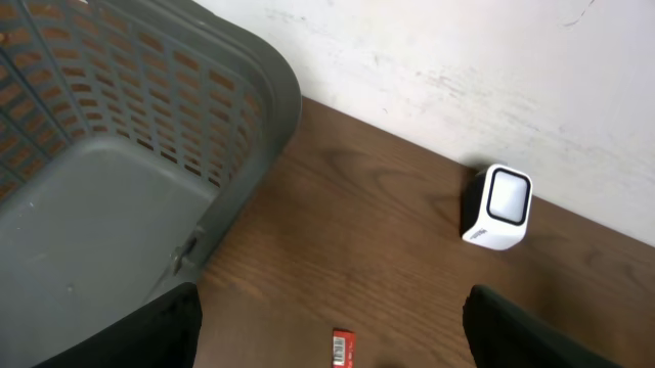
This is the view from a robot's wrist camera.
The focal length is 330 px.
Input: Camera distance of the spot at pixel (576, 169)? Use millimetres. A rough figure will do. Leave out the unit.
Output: 570
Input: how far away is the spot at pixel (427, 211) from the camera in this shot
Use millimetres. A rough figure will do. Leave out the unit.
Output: 573
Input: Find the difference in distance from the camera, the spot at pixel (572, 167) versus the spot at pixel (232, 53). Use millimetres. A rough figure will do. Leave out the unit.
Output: 300
